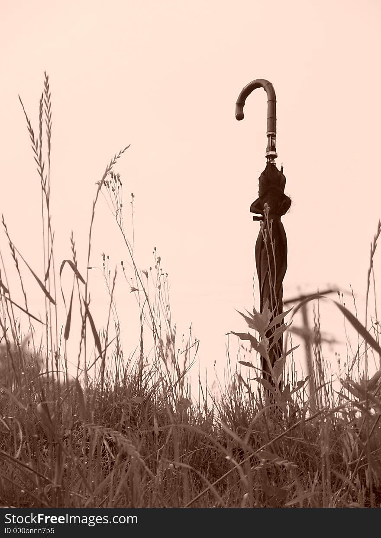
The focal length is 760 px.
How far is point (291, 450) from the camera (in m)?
1.291
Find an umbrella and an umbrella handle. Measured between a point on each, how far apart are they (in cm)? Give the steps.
Umbrella: at (270, 225), depth ≈ 176.3 cm
Umbrella handle: at (270, 113), depth ≈ 192.5 cm
Offset across the image ≈ 29.3 cm
Depth offset = 192.5 - 176.3 = 16.2 cm
Straight-line distance = √(offset across the image² + depth offset²) = √(29.3² + 16.2²) = 33.5 cm
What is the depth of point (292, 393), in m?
1.424
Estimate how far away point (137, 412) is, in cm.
153.6
